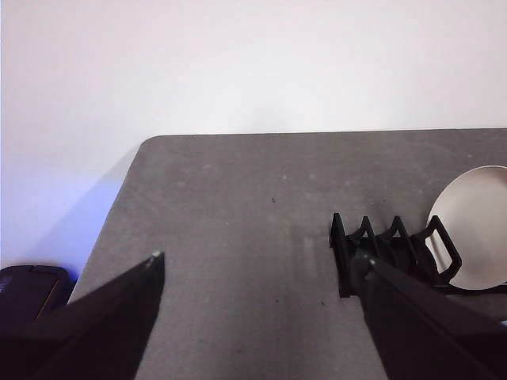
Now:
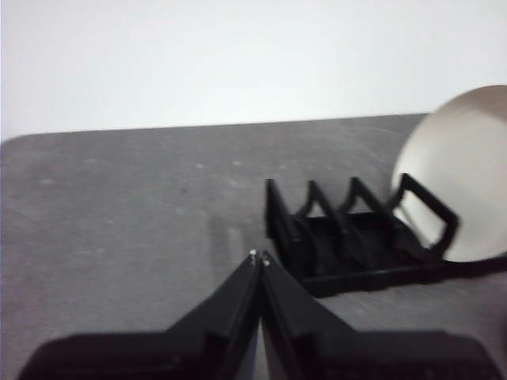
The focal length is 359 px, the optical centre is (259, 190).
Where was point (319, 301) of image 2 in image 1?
[359, 299]
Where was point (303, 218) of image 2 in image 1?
[357, 239]
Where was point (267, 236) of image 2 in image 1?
[330, 246]
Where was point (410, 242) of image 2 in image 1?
[430, 266]
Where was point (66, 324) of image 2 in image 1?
[212, 294]
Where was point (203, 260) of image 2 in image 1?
[287, 260]
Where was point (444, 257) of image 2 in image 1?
[450, 282]
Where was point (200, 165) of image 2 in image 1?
[284, 177]
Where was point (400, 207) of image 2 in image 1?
[430, 237]
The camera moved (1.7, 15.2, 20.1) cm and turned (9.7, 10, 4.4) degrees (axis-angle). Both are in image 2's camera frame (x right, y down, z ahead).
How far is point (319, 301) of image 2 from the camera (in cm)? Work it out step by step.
Same point in image 1: (359, 299)
Lens distortion: small
With the camera's turn undone = (359, 299) rotated by (-9.7, -10, -4.4) degrees = (309, 358)
Shift in y = 358 - 301 = 57 px
Pixels from centre = 358 - 190 = 168 px
Depth = (focal length · move down - pixels from centre · move ahead) / shift = (359 · 15.2 - 168 · 20.1) / 57 = (5456.8 - 3376.8) / 57 = 2080 / 57 = 36.5 cm
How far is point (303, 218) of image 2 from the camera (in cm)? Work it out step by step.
Same point in image 1: (357, 239)
Lens distortion: small
With the camera's turn undone = (357, 239) rotated by (-9.7, -10, -4.4) degrees = (300, 295)
Shift in y = 295 - 218 = 77 px
Pixels from centre = 295 - 190 = 105 px
Depth = (focal length · move down - pixels from centre · move ahead) / shift = (359 · 15.2 - 105 · 20.1) / 77 = (5456.8 - 2110.5) / 77 = 3346.3 / 77 = 43.5 cm
